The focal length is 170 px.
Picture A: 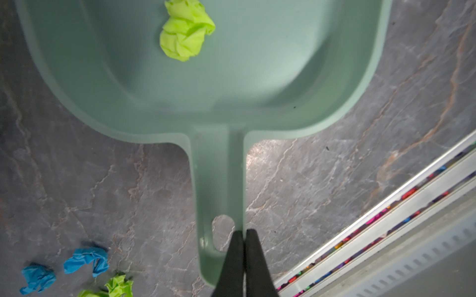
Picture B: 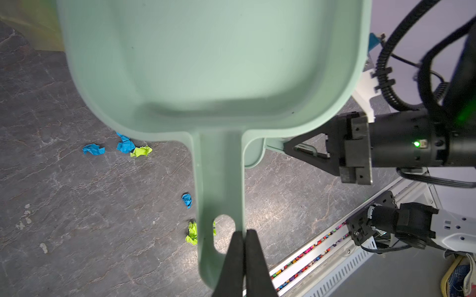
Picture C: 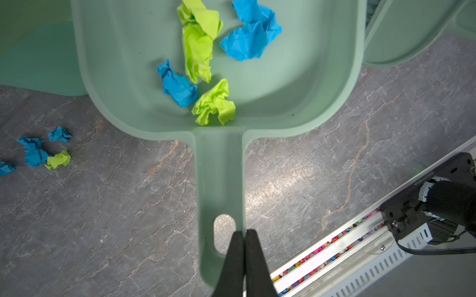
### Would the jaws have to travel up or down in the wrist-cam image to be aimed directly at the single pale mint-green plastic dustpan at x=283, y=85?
up

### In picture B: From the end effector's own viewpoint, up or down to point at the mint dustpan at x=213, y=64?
up

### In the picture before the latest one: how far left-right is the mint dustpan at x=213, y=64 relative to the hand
left by 1.5 centimetres

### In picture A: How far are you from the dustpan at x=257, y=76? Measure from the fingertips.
around 9.0 centimetres

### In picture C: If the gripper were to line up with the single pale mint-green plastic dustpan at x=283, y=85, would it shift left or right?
right

